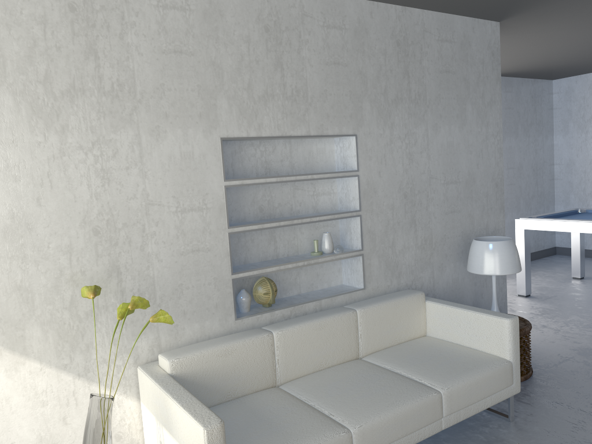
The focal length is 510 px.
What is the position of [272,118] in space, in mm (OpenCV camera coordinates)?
(-131, -576, 2860)

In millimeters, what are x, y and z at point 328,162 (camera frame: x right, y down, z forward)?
(210, -388, 3354)

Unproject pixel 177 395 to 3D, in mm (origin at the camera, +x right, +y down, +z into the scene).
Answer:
(-484, 711, 2099)

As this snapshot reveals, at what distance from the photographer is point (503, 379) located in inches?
108

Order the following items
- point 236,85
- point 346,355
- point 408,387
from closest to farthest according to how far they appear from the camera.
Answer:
1. point 408,387
2. point 236,85
3. point 346,355

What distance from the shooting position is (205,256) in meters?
2.68

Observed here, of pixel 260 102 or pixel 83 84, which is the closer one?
pixel 83 84

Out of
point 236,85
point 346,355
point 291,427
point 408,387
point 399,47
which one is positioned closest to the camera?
point 291,427

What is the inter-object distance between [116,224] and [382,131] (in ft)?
5.82

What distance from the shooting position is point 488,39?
3868mm

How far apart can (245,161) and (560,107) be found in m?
5.94

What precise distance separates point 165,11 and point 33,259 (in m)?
1.32

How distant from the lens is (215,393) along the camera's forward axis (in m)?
2.48

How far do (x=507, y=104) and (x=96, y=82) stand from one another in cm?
577

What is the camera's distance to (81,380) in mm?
2361

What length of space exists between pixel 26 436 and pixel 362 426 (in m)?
1.47

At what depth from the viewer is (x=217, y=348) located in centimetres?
248

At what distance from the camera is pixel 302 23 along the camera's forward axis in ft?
9.65

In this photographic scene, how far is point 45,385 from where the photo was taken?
7.47ft

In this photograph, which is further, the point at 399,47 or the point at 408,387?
the point at 399,47

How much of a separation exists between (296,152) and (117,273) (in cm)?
135

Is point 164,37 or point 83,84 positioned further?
point 164,37

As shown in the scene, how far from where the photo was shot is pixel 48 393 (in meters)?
2.29
